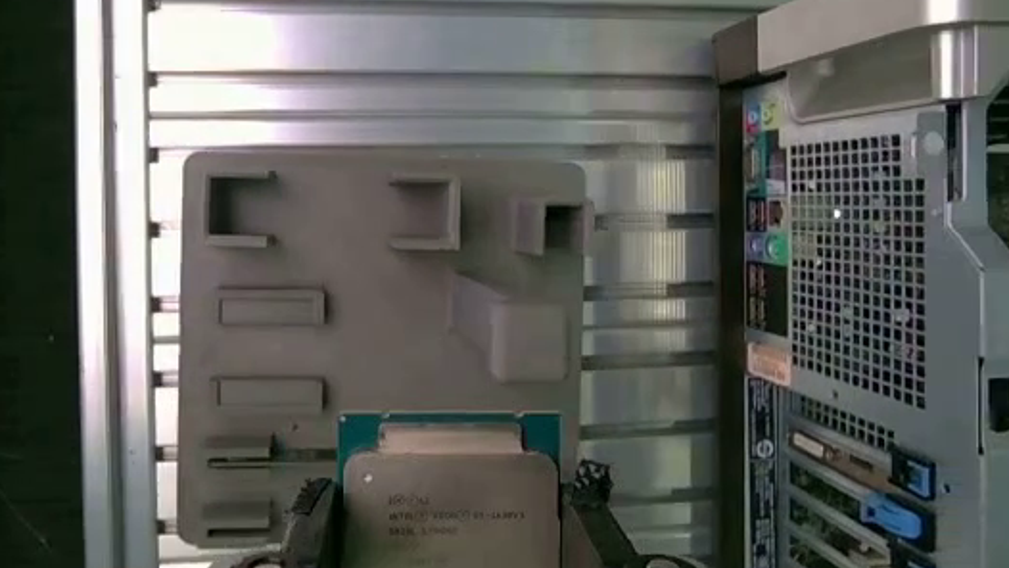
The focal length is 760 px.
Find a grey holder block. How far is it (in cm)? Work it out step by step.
Pixel: (522, 334)
Edge pixels: (495, 375), (517, 300)
Apparent size = √((517 - 495)² + (375 - 300)²) = 78 px
True size ≈ 2.9 cm
Distance from the camera = focal length × true size / apparent size = 760 × 2.9 / 78 = 28.3 cm
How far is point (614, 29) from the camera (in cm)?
43.0
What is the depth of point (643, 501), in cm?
43.6
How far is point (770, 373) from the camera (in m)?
0.400
